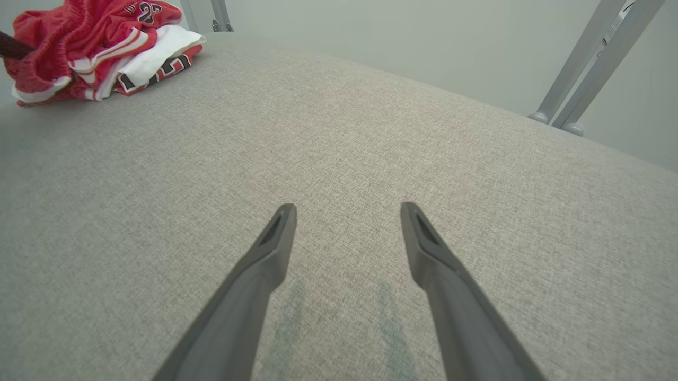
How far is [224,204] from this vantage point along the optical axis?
0.186 metres

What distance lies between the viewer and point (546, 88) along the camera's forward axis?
0.505 meters

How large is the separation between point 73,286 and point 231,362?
0.571 ft

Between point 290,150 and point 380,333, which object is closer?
point 380,333

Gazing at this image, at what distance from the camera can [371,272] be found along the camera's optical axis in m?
0.152

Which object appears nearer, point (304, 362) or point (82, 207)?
point (304, 362)

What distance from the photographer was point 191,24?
31.84 inches

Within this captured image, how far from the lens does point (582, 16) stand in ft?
1.354

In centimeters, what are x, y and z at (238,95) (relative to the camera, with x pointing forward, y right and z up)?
(28.6, -11.0, 10.5)

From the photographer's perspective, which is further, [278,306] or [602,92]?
[602,92]

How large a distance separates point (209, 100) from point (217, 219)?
6.46 inches

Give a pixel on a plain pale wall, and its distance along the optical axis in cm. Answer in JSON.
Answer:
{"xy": [402, 36], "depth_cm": 59.9}

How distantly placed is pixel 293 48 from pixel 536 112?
50.7 cm

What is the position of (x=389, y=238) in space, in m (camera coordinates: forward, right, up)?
(0.166, 0.032, -0.031)

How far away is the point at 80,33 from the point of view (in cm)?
26.1

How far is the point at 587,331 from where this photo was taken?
0.131 meters

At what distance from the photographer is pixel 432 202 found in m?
0.186

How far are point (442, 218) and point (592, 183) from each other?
14.4cm
